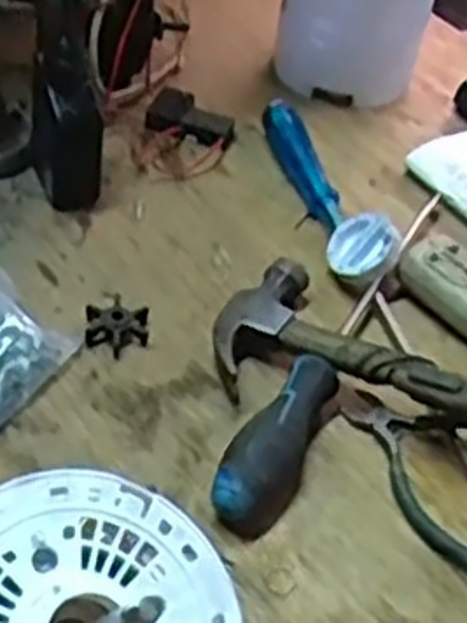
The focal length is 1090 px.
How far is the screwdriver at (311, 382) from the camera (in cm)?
65.1
